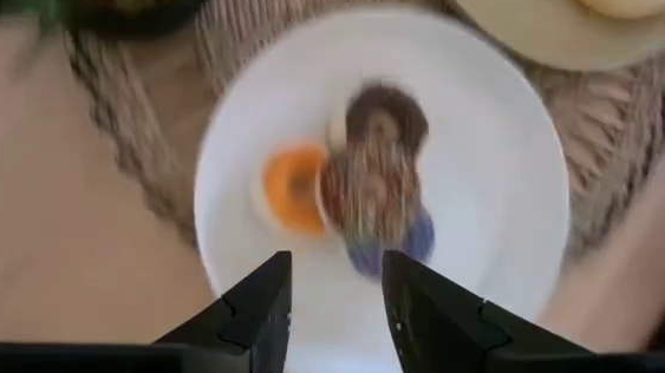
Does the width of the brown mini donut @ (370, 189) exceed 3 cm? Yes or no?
yes

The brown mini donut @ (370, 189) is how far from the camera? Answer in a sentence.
The camera sees the brown mini donut @ (370, 189) at a depth of 6.6 in.

